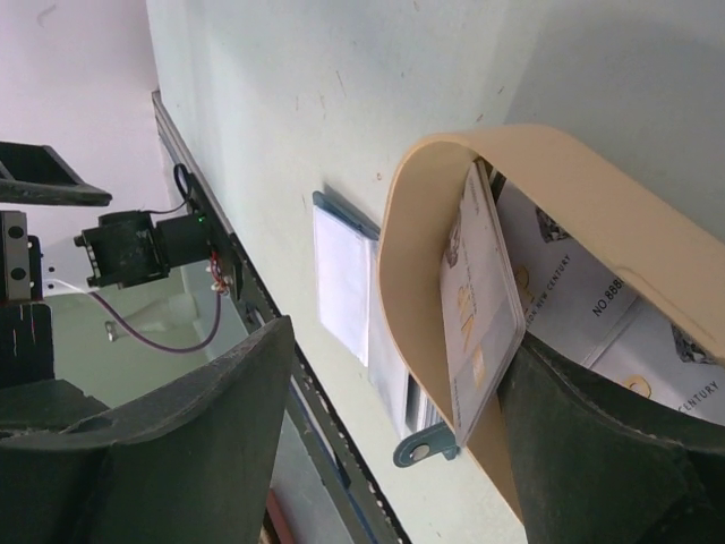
whats closer to the camera point (408, 113) or point (110, 373)
(A) point (408, 113) (B) point (110, 373)
(A)
Which is the more distant of point (109, 342) and point (252, 258)?
(A) point (109, 342) (B) point (252, 258)
(A)
what is distance between point (252, 258) and point (393, 325)
(A) 38 centimetres (B) 73 centimetres
(A)
Give me the depth of point (343, 151).
(A) 29 centimetres (B) 103 centimetres (C) 15 centimetres (D) 54 centimetres
(A)
Range to point (240, 411)?
(A) 10 centimetres (B) 5 centimetres
(A)
What's the camera's distance to point (393, 325)?
(A) 20 centimetres (B) 38 centimetres
(A)
So how far is point (110, 373) from point (408, 113)?
(A) 115 centimetres (B) 71 centimetres
(A)
